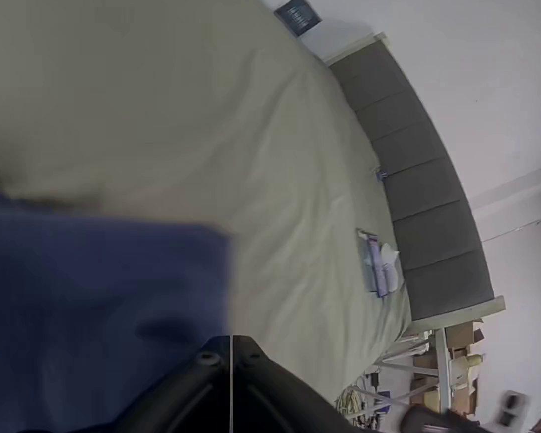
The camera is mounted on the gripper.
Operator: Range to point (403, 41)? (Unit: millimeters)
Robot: 1162 mm.
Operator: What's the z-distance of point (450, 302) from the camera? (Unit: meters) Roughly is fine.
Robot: 0.75 m from the camera.
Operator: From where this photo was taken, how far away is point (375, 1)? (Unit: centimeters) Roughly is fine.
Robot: That's 95 cm.
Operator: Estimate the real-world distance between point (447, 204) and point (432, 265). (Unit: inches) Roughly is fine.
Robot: 8 in or so.
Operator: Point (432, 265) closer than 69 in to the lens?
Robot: yes
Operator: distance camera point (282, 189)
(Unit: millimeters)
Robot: I'd estimate 343 mm.
